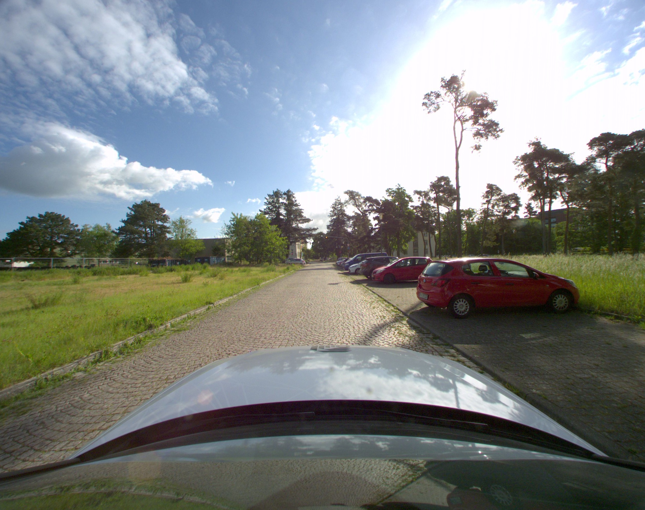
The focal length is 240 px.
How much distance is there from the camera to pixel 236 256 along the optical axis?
45.7 metres

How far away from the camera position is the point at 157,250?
6752cm

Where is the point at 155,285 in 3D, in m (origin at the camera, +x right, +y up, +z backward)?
(-10.96, -2.02, -15.46)

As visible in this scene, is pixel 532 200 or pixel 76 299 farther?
pixel 532 200

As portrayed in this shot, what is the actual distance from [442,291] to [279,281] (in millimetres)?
13325

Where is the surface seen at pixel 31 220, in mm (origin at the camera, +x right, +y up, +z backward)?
(-82879, 9142, -67743)

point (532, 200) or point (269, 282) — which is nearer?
point (269, 282)

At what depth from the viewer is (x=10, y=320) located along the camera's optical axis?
6.11m

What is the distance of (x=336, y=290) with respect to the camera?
11.1 m

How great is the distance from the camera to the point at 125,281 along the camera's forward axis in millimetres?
18763

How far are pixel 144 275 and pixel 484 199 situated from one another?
7958 cm

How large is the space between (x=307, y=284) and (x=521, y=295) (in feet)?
32.7

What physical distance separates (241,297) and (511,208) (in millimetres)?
74242

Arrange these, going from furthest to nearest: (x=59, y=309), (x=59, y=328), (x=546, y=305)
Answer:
1. (x=59, y=309)
2. (x=546, y=305)
3. (x=59, y=328)

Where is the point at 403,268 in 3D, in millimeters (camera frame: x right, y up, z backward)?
(4351, -841, -13635)

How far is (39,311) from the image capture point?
7.54 metres

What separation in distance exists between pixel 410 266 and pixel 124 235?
2947 inches

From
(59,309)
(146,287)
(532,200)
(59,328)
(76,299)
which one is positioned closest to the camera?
(59,328)

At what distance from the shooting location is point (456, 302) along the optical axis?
19.6ft

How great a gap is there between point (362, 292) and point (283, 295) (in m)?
3.55

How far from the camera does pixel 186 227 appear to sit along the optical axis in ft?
226

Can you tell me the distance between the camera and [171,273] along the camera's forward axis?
86.3 feet

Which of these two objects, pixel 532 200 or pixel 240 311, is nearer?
pixel 240 311
